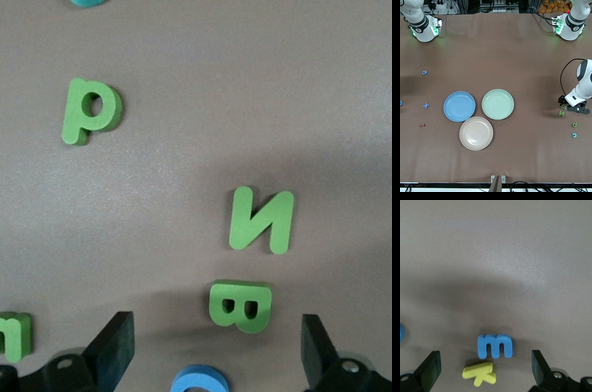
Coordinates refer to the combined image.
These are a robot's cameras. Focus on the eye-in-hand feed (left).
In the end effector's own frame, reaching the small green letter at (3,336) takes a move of 11.7 cm to the left, 0.8 cm down and 1.3 cm forward.
